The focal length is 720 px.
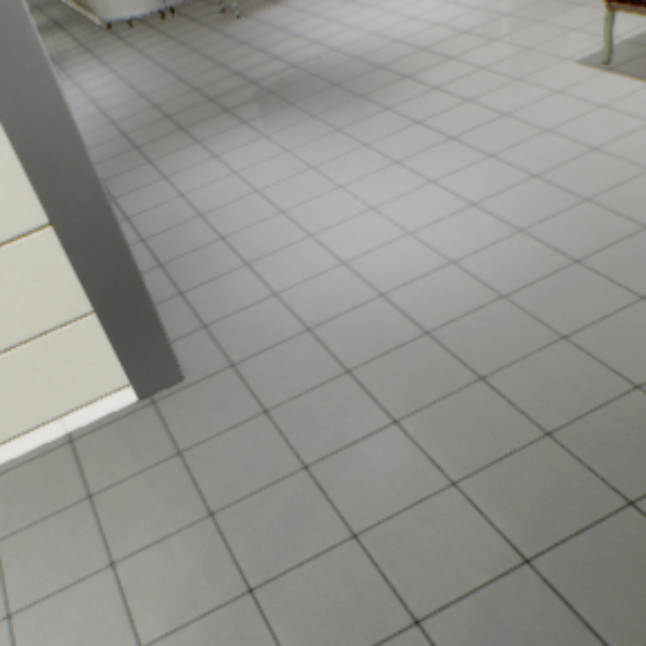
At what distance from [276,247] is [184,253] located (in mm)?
722

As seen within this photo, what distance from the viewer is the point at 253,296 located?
15.5ft

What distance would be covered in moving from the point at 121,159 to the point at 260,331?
12.0 ft

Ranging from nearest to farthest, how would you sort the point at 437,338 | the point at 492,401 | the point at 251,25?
the point at 492,401 → the point at 437,338 → the point at 251,25

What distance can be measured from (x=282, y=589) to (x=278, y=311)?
2.05 m

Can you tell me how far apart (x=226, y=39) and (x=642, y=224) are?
694 cm

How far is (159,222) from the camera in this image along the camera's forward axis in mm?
5915

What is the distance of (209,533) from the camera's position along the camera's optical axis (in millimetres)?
3135

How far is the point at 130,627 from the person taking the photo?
2.79 meters

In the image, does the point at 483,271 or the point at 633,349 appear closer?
the point at 633,349

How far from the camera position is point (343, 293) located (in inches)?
178

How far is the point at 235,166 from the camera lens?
649 centimetres

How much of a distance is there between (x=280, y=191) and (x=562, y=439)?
3407 millimetres

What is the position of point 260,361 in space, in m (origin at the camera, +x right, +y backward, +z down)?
(-0.37, -4.13, 0.24)

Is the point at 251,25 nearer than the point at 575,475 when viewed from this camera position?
No

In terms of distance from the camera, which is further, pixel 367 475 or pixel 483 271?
pixel 483 271

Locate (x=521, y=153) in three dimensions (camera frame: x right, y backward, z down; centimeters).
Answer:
(142, -554, -117)

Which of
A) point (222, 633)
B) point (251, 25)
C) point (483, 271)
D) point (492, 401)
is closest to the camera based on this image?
point (222, 633)

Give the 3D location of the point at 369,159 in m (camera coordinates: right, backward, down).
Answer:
(0.36, -6.01, -1.23)

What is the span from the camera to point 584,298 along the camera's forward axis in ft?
13.1

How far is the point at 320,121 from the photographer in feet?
22.6

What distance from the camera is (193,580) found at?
2.93m

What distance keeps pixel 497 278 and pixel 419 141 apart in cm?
212
